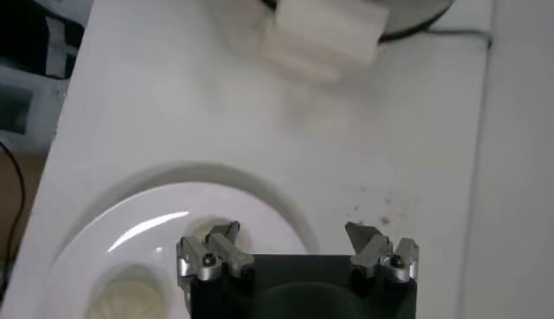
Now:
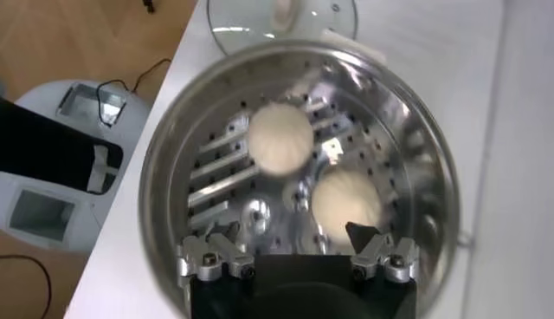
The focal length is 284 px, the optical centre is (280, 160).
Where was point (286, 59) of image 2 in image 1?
out of view
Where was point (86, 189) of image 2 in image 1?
[44, 72]
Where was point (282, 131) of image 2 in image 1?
out of view
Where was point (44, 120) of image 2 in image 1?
out of view
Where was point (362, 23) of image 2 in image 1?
out of view
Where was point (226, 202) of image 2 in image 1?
out of view
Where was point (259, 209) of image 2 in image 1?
out of view
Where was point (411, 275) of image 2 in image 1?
on the gripper
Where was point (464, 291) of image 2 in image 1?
[483, 89]
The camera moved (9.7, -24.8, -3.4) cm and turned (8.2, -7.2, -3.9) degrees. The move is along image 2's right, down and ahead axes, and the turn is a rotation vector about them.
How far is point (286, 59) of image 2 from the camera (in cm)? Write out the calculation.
Match in image 1: out of view, so can't triangulate
Estimated depth ≈ 30.6 cm
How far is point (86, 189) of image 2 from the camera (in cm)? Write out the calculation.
Match in image 1: (44, 72)
Lens distortion: small
Corrected for the turn = (44, 72) rotated by (-8.2, 7.2, 3.9) degrees = (110, 108)
Disparity in y = 108 - 189 = -81 px
Pixels from centre = 108 - 160 = -52 px
Depth = (focal length * move down - pixels from centre * move ahead) / disparity = (284 * (-24.8) - (-52) * (-3.4)) / (-81) = (-7043.2 - 176.8) / (-81) = -7220 / (-81) = 89.1 cm
